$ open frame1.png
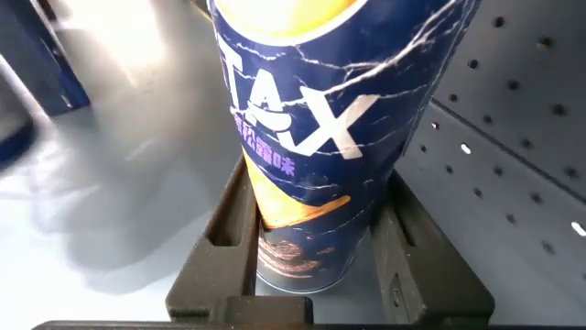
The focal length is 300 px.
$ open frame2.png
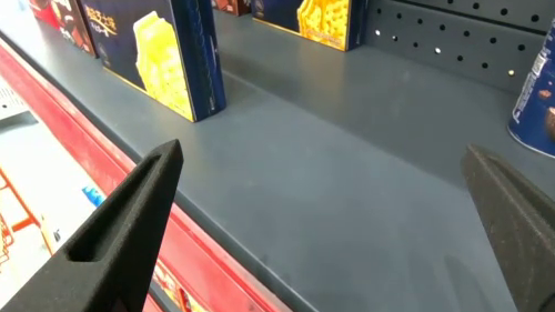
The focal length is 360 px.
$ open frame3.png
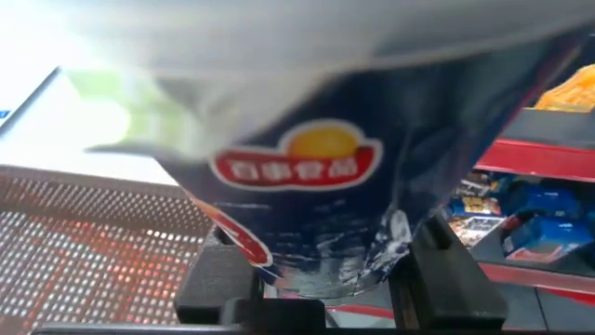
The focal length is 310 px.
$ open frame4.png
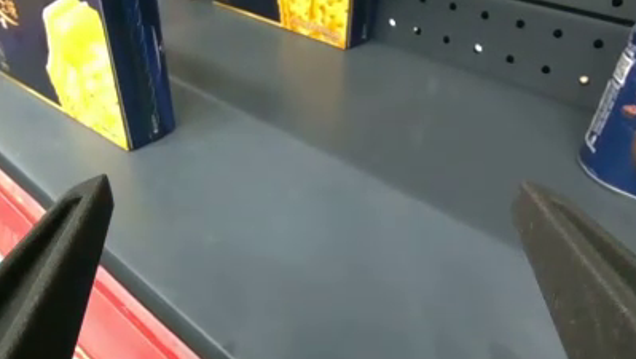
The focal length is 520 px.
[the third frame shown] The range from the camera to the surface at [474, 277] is 6.7 centimeters.
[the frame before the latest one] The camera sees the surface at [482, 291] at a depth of 6.4 centimeters.
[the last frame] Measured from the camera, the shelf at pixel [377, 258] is 24.1 centimeters away.
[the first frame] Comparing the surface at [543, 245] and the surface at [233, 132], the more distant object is the surface at [233, 132].
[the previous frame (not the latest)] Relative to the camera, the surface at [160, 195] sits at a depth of 38.2 centimeters.
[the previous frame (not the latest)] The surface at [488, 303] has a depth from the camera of 6.2 centimeters.
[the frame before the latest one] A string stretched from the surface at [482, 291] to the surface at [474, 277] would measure 0.4 centimeters.
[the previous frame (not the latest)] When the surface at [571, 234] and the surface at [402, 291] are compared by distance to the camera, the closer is the surface at [402, 291].
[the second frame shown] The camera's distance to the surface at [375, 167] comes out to 25.8 centimeters.
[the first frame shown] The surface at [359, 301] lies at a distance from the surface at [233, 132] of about 16.6 centimeters.
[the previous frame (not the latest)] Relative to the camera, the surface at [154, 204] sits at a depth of 38.9 centimeters.
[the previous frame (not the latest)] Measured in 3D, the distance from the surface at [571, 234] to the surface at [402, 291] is 66.3 centimeters.
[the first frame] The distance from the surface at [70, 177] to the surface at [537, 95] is 29.9 centimeters.
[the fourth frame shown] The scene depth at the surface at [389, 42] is 43.7 centimeters.
